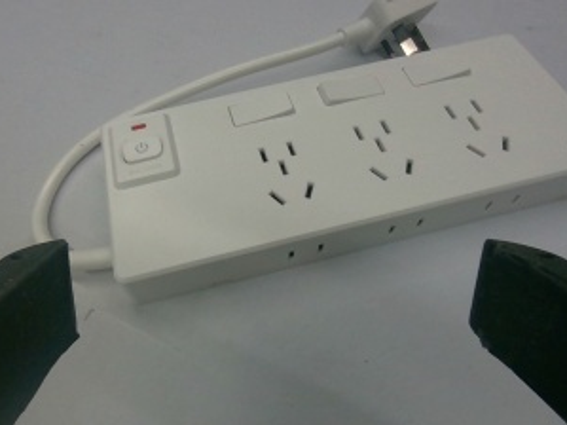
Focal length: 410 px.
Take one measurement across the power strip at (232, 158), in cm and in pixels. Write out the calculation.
True size ≈ 25.0 cm
Edges: (35, 209), (552, 78)
Size in pixels = √((552 - 35)² + (209 - 78)²) = 533 px
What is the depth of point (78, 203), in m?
0.204
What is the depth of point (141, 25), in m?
0.275
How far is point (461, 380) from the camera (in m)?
0.152
